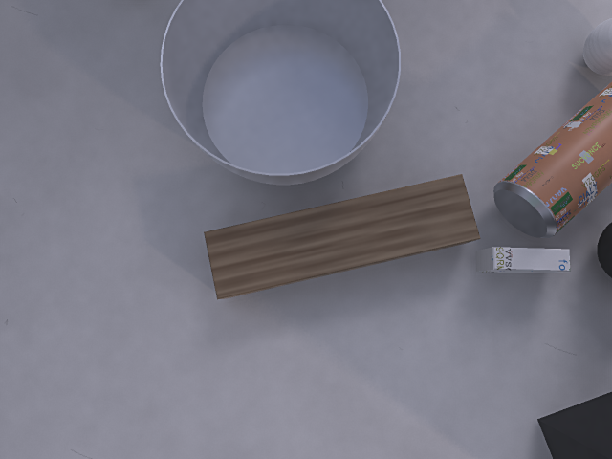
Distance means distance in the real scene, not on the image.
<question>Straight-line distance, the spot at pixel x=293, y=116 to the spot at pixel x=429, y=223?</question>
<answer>13.7cm.</answer>
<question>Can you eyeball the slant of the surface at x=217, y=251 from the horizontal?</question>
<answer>0 deg.</answer>
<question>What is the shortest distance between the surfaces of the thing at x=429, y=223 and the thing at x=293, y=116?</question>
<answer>1.9cm.</answer>
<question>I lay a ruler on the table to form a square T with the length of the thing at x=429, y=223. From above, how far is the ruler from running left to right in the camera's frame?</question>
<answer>77 deg.</answer>
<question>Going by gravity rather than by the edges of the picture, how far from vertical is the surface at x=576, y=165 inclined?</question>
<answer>83 deg.</answer>
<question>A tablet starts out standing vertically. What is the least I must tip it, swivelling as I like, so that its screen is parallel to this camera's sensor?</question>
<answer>82 deg.</answer>
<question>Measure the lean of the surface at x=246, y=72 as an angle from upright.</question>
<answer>90 deg.</answer>
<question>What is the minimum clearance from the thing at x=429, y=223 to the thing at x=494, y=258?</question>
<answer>1.0cm.</answer>
